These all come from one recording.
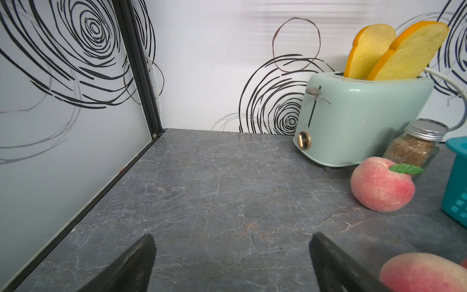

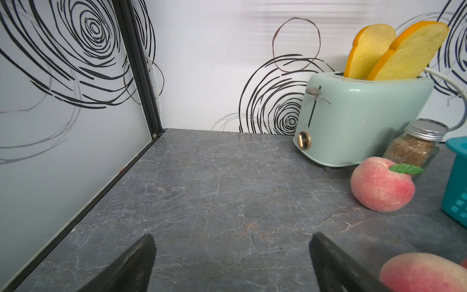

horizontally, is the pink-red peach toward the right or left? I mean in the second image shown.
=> Right.
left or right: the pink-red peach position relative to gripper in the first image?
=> Right.
